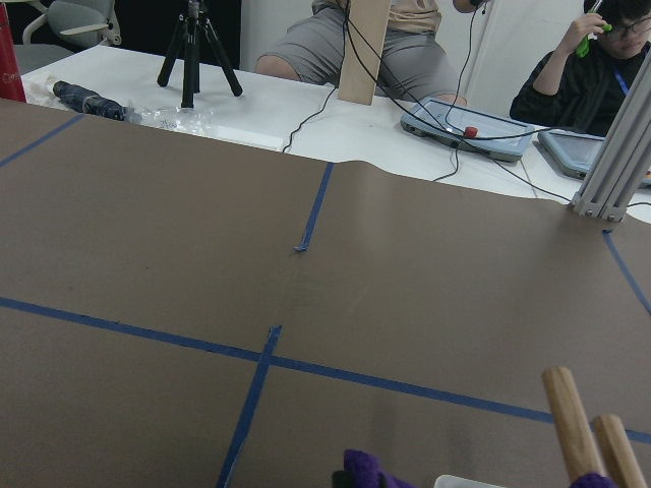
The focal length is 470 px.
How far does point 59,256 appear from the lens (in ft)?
1.565

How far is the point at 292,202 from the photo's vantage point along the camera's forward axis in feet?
2.033

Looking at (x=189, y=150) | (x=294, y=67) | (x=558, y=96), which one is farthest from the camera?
(x=558, y=96)

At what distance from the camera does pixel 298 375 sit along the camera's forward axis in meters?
0.398

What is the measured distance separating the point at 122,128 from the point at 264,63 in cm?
76.4

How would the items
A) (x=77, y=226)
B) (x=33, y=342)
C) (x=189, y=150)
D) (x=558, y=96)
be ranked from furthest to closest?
1. (x=558, y=96)
2. (x=189, y=150)
3. (x=77, y=226)
4. (x=33, y=342)

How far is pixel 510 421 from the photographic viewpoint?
15.31 inches

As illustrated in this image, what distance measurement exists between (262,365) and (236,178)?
0.325 meters

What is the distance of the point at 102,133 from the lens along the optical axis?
707 millimetres

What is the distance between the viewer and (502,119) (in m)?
1.236

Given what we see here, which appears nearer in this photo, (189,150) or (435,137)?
(189,150)

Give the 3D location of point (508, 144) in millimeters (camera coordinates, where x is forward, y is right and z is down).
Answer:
(1102, 424, -237)

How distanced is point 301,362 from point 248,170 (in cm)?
35.0

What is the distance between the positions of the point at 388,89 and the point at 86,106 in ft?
2.998

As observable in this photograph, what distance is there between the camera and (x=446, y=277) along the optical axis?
0.536 m

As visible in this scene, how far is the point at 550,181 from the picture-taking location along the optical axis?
1.042 meters

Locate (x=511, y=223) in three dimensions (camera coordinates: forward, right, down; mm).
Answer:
(654, 256, -33)

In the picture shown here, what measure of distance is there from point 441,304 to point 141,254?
31.9 centimetres

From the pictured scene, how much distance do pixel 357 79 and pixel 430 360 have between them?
0.981m

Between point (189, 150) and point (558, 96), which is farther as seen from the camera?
point (558, 96)

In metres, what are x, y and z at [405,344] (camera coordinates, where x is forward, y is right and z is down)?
(0.443, 0.074, 0.091)

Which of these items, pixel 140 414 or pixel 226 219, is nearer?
pixel 140 414

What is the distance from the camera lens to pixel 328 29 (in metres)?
1.485
